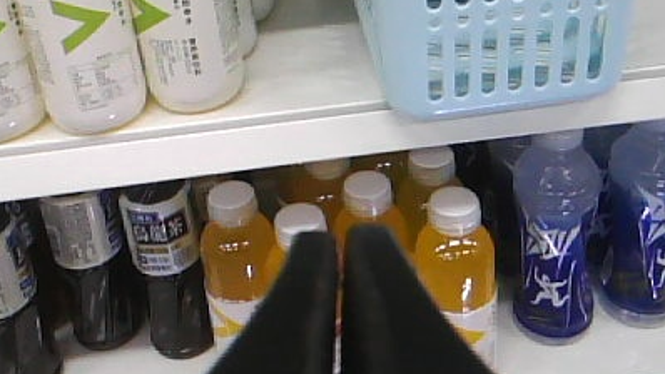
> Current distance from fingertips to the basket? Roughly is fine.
Distance is 38 centimetres.
